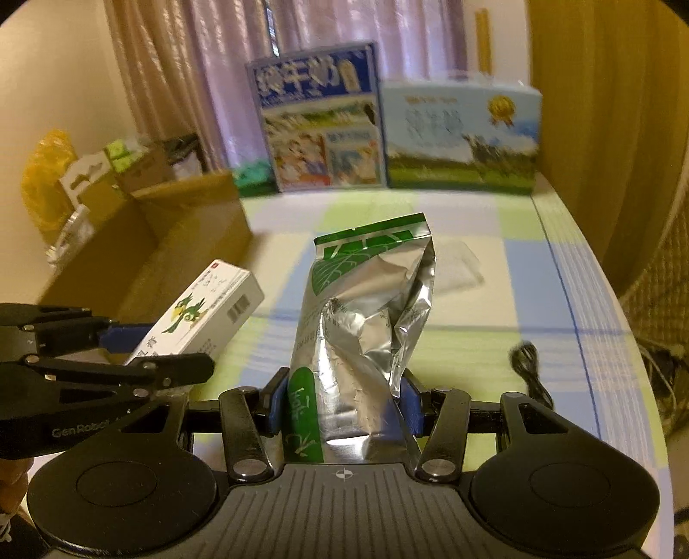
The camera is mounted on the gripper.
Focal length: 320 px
| 3D dist pixel x=421, y=225 to pixel x=581, y=275 | 34 centimetres |
| pixel x=320, y=407 depth estimate | 10 centimetres |
| lens-to-pixel x=295, y=75 distance | 44 centimetres |
| farther-by pixel x=507, y=84 vs pixel x=581, y=275 | 6 centimetres |
| pixel x=519, y=163 observed depth | 46 centimetres |
